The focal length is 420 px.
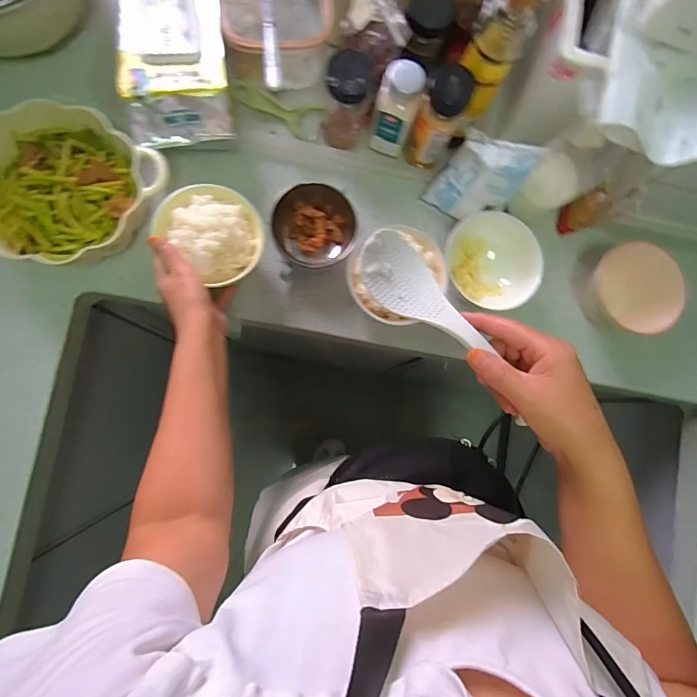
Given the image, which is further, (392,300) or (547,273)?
(547,273)

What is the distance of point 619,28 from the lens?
444 mm

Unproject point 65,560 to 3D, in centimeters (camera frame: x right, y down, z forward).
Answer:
(-44.4, 33.2, 65.2)

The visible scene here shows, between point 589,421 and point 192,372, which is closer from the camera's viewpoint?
point 589,421

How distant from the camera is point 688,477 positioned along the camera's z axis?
636 millimetres

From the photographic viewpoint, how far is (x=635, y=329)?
542 millimetres

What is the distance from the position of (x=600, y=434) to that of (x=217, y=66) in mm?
538

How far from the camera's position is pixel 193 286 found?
0.45m

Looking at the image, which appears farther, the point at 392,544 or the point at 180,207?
the point at 180,207

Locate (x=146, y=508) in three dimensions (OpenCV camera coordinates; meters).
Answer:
(-0.169, 0.135, 0.349)

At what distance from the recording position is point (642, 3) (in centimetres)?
45.3

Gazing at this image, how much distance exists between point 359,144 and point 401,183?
0.08 meters

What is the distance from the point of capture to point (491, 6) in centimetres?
44.1

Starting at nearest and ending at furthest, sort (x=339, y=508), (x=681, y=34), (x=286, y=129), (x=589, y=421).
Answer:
(x=589, y=421) → (x=339, y=508) → (x=681, y=34) → (x=286, y=129)

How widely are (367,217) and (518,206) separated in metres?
0.21

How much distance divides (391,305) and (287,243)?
272mm

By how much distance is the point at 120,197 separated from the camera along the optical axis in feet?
1.62

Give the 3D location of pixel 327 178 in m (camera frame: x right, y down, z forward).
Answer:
(-0.027, -0.226, 0.573)

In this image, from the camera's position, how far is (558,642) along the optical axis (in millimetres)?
218

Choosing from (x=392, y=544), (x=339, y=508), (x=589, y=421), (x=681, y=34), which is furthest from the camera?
(x=681, y=34)

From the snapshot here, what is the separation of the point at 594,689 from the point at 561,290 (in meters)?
0.53

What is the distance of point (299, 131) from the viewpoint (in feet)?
1.96

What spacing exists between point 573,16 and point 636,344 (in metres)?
0.43
